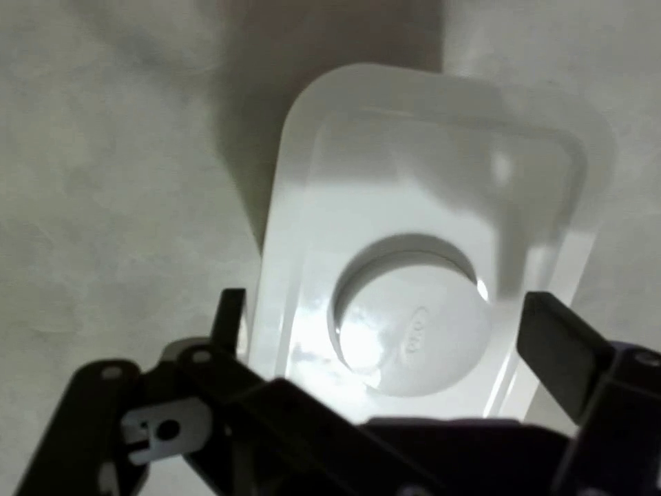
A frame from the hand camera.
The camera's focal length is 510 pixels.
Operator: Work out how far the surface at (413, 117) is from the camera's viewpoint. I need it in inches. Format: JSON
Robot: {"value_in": 6.1}
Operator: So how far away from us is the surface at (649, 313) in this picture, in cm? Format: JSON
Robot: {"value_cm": 37.8}
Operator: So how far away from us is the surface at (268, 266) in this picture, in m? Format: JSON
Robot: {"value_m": 0.166}
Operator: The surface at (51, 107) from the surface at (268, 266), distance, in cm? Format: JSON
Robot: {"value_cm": 21.7}
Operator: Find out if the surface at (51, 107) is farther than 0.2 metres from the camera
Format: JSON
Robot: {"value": true}
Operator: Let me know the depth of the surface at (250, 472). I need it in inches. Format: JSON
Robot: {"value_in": 3.8}
